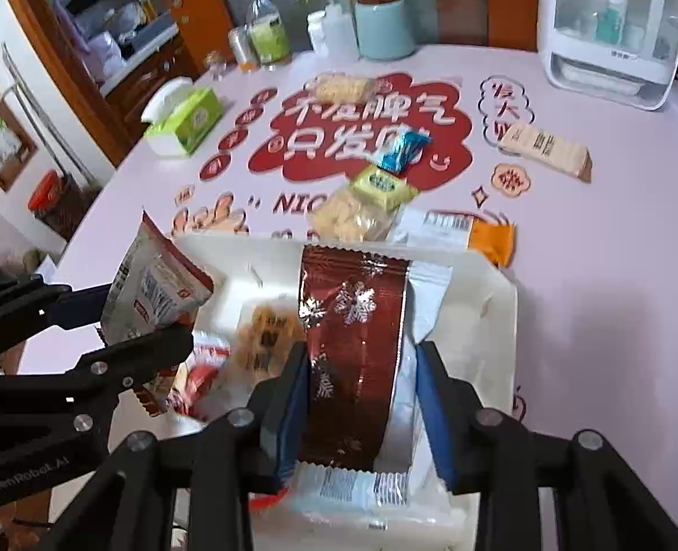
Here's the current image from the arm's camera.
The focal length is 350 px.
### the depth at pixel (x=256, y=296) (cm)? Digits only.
37

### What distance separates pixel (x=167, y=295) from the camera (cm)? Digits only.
14

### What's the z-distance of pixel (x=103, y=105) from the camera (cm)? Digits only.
106

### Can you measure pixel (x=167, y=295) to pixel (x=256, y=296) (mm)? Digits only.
233

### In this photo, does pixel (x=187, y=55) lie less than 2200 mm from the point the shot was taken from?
Yes.

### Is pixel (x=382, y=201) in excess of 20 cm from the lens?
Yes.

